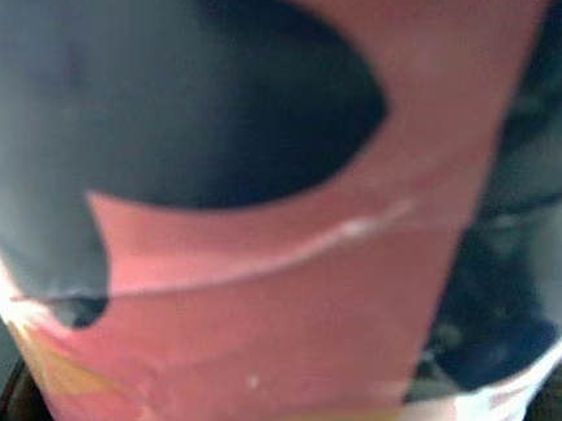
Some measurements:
**Question:** What's the range from the camera to the surface at (5, 391)?
[A] 196 mm [B] 108 mm [C] 354 mm [D] 60 mm
**Answer:** [D] 60 mm

**Question:** Using depth, how far is the surface at (266, 218) from the surface at (63, 408)?
[A] 79 mm [B] 38 mm
**Answer:** [B] 38 mm

**Question:** Report the depth value at the surface at (368, 141).
[A] 44 mm [B] 28 mm
**Answer:** [A] 44 mm

**Question:** Find the distance between the surface at (475, 29) and the camera.
[A] 41 mm [B] 185 mm [C] 19 mm [D] 87 mm
**Answer:** [A] 41 mm

**Question:** In three-dimensional space, how far apart are the surface at (368, 141) and the surface at (9, 55)?
[A] 52 mm [B] 31 mm [C] 87 mm
**Answer:** [B] 31 mm

**Question:** Need depth of the surface at (9, 55) from the camera.
[A] 77 mm [B] 41 mm
**Answer:** [B] 41 mm

**Question:** I'd like the distance from the camera to the surface at (63, 408).
[A] 213 mm [B] 140 mm [C] 92 mm [D] 61 mm
**Answer:** [D] 61 mm

**Question:** Depth of the surface at (266, 218) from the viewer?
[A] 80 mm [B] 46 mm [C] 140 mm [D] 26 mm
**Answer:** [B] 46 mm

